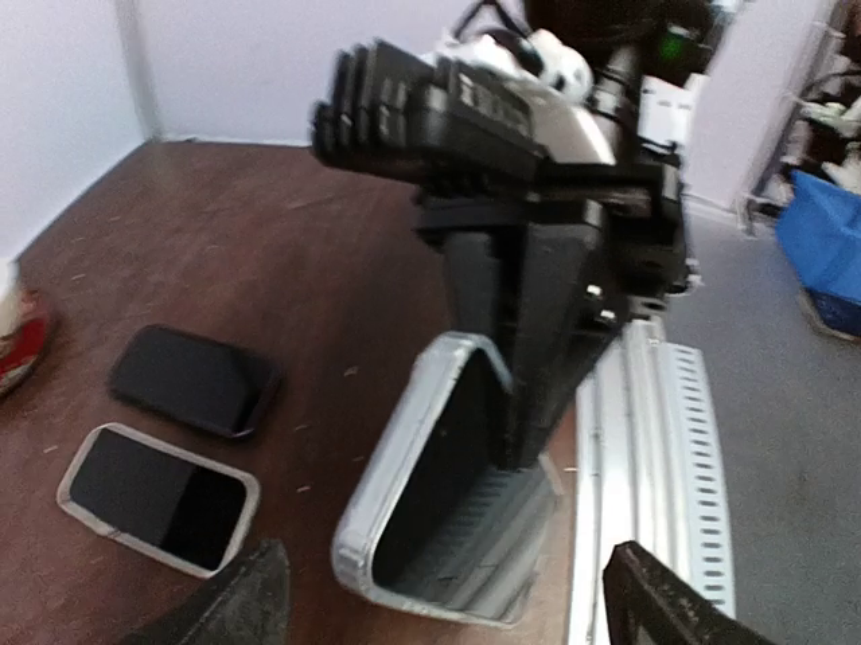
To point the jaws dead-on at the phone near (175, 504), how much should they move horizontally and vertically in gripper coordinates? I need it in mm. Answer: left: 182, down: 121
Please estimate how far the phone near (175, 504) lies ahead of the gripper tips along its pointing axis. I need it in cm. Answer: 12.1
